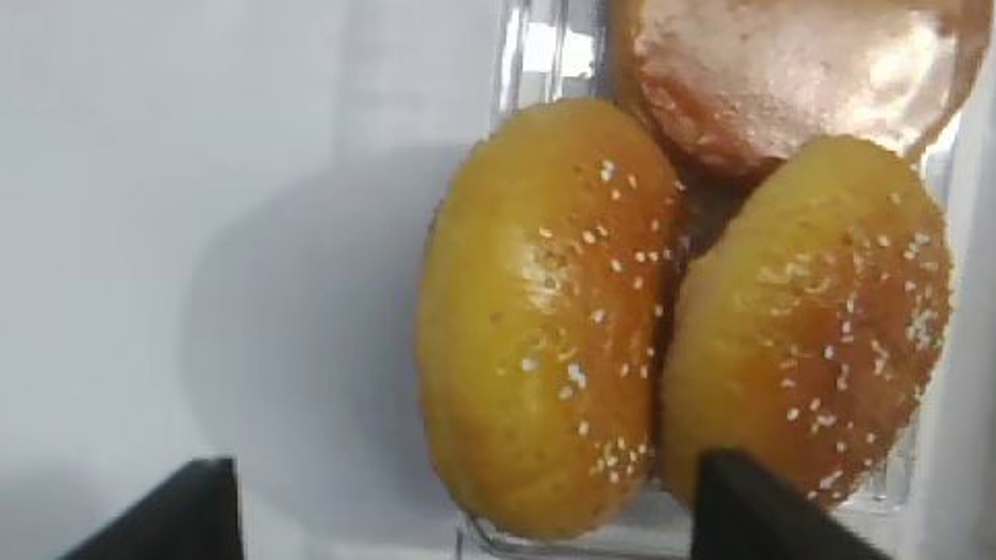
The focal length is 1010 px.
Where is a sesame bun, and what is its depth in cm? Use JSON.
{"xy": [554, 255], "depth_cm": 17.9}
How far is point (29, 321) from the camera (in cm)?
25.0
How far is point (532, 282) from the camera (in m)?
0.177
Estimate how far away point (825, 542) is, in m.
0.095
